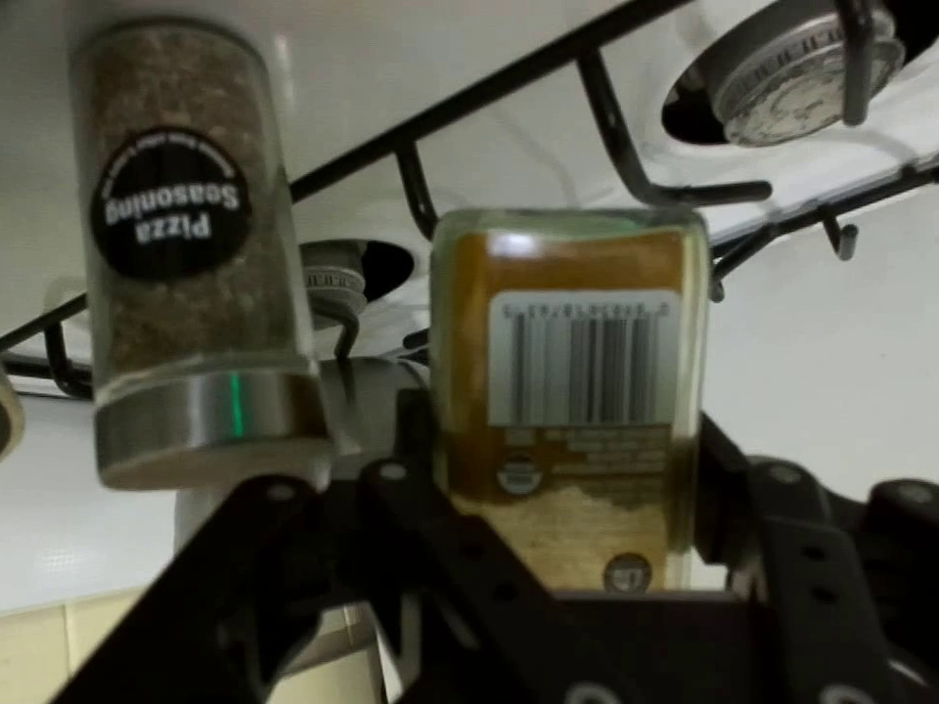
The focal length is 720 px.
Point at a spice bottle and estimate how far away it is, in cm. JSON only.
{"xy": [579, 263], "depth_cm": 13.2}
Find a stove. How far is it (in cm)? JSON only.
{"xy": [343, 88], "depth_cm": 18.4}
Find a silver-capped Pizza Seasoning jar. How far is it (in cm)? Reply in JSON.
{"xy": [188, 314], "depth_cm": 12.7}
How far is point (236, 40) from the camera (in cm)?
15.3
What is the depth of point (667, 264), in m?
0.13
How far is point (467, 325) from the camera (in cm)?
13.6
